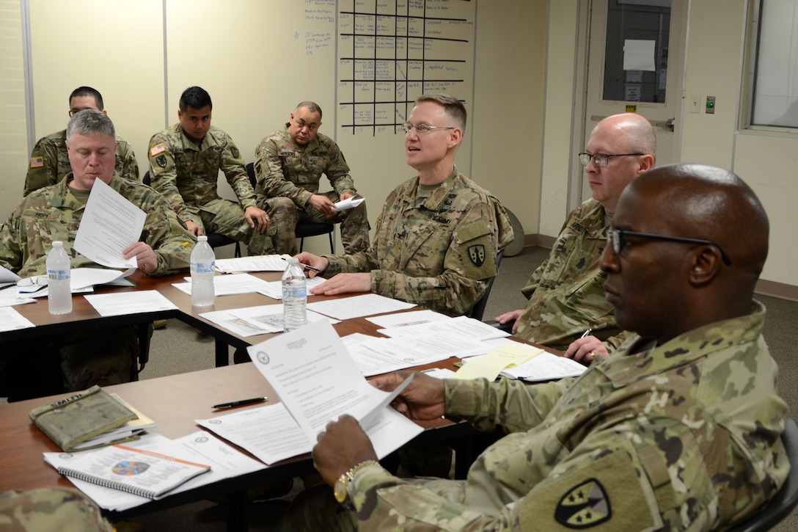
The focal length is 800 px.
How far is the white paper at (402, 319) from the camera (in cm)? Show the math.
Edges: (366, 319), (449, 317)
Real size: about 27.1 cm
Apparent size = sqrt((449 - 366)^2 + (319 - 317)^2) = 83 px
Depth = focal length * real size / apparent size = 800 * 27.1 / 83 = 261.2 cm
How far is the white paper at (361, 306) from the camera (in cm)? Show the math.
Edges: (307, 307), (415, 305)
Real size: about 36.9 cm
Apparent size = sqrt((415 - 307)^2 + (307 - 305)^2) = 108 px
Depth = focal length * real size / apparent size = 800 * 36.9 / 108 = 273.3 cm
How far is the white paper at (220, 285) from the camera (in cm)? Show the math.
Edges: (176, 288), (267, 282)
Real size: about 34.2 cm
Apparent size = sqrt((267 - 176)^2 + (288 - 282)^2) = 91 px
Depth = focal length * real size / apparent size = 800 * 34.2 / 91 = 300.7 cm
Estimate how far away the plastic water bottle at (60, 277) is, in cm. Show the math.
Edges: (57, 240), (60, 315)
Real size: about 24.1 cm
Apparent size = sqrt((60 - 57)^2 + (315 - 240)^2) = 75 px
Depth = focal length * real size / apparent size = 800 * 24.1 / 75 = 257.1 cm
